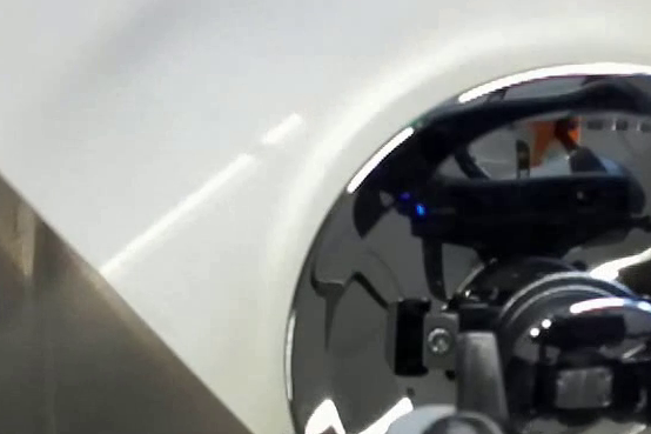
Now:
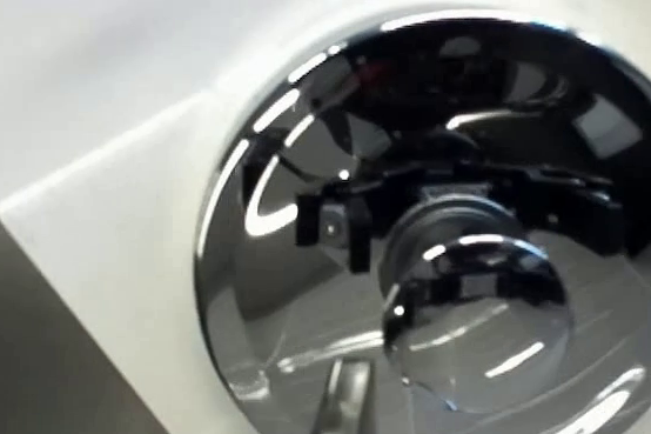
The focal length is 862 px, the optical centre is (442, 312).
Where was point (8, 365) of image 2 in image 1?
out of view
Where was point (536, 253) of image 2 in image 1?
moved
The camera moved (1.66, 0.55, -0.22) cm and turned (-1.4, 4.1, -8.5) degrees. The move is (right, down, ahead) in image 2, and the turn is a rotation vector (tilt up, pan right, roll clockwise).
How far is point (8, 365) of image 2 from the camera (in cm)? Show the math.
In image 1: out of view, so can't triangulate
Depth by eye ≈ 41.7 cm
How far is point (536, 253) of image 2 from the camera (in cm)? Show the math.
In image 1: it moved, so can't triangulate
Depth by eye ≈ 19.5 cm
